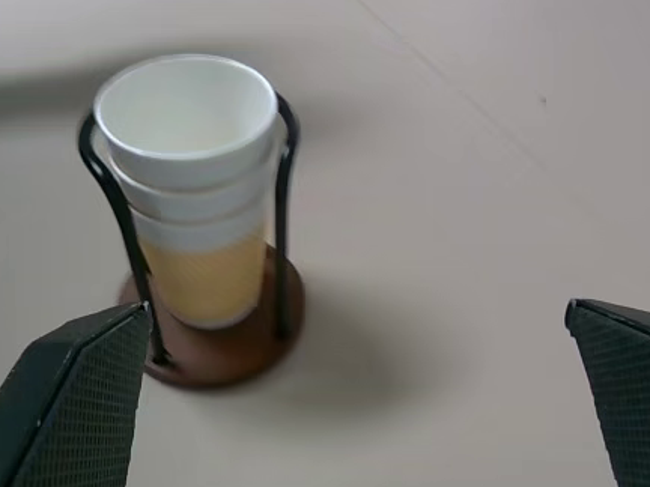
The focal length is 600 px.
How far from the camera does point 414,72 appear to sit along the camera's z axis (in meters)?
0.513

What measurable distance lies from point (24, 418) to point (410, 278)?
0.971ft

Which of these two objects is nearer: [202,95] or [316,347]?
[202,95]

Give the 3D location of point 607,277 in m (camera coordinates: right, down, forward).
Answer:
(0.167, 0.020, 0.361)

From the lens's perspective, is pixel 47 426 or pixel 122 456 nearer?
pixel 47 426

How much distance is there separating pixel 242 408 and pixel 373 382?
0.066 meters

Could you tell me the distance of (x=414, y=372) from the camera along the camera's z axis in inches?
11.93

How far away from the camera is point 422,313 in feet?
1.080

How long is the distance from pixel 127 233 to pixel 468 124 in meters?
0.314

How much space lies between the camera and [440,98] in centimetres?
48.8

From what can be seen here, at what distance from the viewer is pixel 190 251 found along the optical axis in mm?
239

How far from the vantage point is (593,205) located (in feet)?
1.332

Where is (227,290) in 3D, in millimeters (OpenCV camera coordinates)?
(-45, 22, 273)

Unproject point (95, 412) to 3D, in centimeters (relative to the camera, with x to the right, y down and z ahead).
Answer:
(-2.9, 2.2, 7.4)

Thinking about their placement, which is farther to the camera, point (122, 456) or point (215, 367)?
point (215, 367)

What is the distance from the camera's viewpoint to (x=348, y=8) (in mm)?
596

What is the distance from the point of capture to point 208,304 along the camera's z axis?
0.903ft

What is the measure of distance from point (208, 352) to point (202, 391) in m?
0.019

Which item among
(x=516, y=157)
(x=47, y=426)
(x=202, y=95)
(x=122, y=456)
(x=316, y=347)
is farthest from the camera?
(x=516, y=157)

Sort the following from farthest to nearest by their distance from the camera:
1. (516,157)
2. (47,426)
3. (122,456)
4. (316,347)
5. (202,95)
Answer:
(516,157), (316,347), (202,95), (122,456), (47,426)

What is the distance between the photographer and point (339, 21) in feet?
1.879

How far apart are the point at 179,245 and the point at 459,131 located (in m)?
0.285

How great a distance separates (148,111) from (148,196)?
0.043 metres
